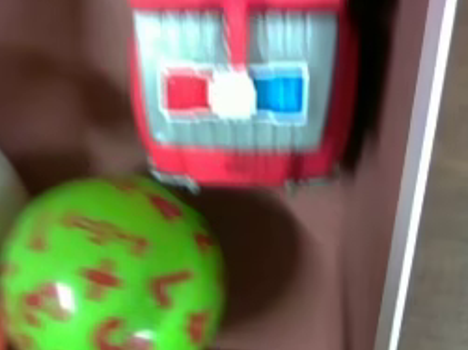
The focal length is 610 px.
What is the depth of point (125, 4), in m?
0.184
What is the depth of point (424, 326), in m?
0.214
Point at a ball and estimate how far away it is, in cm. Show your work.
Location: (110, 263)
Edges: (1, 293), (223, 282)
Span in pixels = sqrt((223 - 1)^2 + (293 - 282)^2) = 222 px
Actual span ≈ 5.8 cm
Depth = focal length * actual span / span in pixels = 610 * 5.8 / 222 = 15.9 cm
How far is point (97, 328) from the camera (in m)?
0.149
